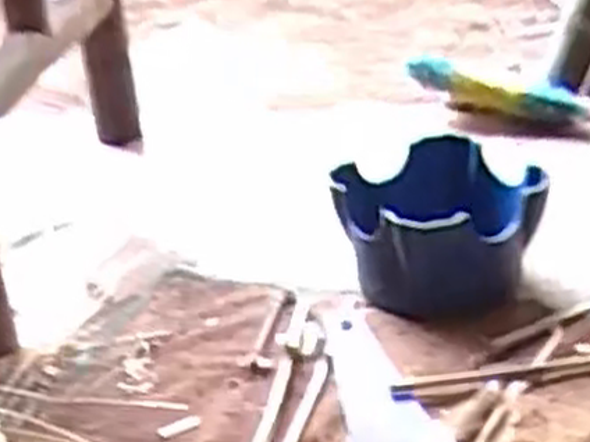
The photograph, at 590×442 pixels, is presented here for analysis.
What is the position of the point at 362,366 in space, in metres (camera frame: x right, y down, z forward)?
(0.065, 0.140, 1.010)

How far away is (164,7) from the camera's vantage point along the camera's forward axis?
7.256ft

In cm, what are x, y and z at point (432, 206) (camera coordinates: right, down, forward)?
(13.9, -1.4, 106.8)

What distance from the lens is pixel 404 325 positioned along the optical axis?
1.07 m

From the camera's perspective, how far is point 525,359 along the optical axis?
38.55 inches

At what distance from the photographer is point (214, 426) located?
37.50 inches

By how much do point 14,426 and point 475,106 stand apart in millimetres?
801

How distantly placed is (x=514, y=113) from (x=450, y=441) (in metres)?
0.69

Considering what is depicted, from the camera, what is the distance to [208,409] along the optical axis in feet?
3.19

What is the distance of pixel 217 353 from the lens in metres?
1.05

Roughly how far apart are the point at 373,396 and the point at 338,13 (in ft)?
4.95

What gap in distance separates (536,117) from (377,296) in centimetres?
47.0

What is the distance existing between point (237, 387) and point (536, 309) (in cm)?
31.9

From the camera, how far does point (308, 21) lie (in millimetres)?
2397

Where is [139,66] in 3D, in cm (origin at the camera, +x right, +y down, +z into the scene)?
(-32.9, -32.8, 232.1)

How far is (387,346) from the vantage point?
1.04 meters

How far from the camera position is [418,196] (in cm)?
109.4

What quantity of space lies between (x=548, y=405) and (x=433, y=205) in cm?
24.8
